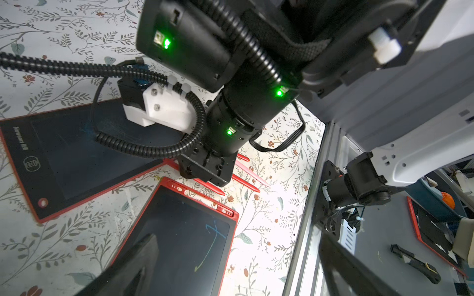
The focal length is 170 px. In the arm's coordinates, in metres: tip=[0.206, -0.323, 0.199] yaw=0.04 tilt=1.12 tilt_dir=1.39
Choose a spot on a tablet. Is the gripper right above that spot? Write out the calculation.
Tablet: at (184, 243)
Where the gripper would land: (184, 258)
Offset right in the picture ≈ -0.003 m
Offset up in the picture ≈ 0.017 m
Picture right, in the arm's axes = (cos(yaw), sin(yaw)) = (cos(0.04), sin(0.04)) = (0.999, 0.040)
Picture up, in the arm's axes = (-sin(yaw), cos(yaw)) = (-0.040, 0.999)
Move = offset right · picture right + offset up · picture up = -0.003 · (0.999, 0.040) + 0.017 · (-0.040, 0.999) = (-0.004, 0.017) m
Target = tip + move = (0.206, -0.323) + (-0.004, 0.017) = (0.202, -0.306) m
Length of the move = √((-0.004)² + 0.017²) = 0.017 m
Lined up (within 0.02 m)? 0.017 < 0.02, so yes
